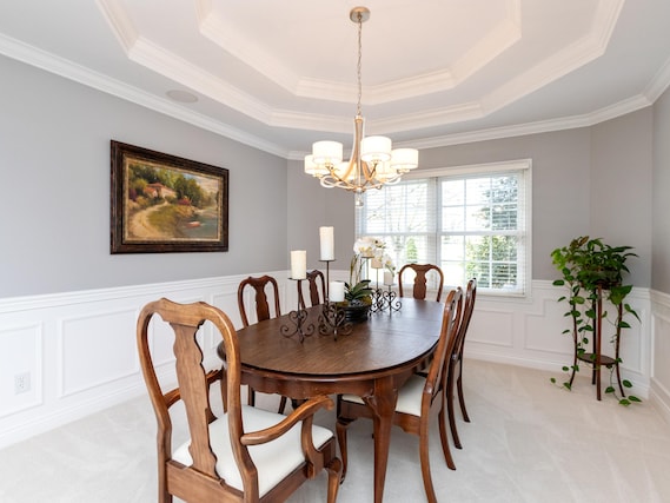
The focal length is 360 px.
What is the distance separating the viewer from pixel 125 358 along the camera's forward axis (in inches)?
114

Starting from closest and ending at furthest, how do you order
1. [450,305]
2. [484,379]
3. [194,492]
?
[194,492] < [450,305] < [484,379]

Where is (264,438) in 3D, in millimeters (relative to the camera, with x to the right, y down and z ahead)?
(-226, 598, 1141)

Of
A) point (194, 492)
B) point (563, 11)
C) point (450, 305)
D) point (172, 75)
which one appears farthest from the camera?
point (172, 75)

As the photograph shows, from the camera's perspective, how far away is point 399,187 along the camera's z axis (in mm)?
4376

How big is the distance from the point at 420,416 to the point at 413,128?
2973 millimetres

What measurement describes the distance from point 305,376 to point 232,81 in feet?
8.59

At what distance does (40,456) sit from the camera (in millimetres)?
2146

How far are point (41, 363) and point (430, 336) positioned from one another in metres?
2.58

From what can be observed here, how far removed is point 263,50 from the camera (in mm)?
2721

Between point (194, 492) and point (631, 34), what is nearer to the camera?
point (194, 492)

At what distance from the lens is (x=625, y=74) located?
8.64 ft

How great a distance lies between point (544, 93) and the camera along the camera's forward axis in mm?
2954

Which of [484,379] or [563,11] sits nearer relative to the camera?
[563,11]

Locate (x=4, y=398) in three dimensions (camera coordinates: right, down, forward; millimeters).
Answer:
(-2096, 932, 2258)

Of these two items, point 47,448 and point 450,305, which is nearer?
point 450,305

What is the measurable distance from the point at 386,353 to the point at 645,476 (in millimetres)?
1663

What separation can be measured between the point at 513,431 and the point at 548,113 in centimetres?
281

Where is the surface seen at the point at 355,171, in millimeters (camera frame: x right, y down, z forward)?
(147, -588, 2621)

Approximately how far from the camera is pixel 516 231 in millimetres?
3767

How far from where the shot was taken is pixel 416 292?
11.5 ft

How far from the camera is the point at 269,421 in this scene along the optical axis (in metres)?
1.54

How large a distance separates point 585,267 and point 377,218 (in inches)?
88.7
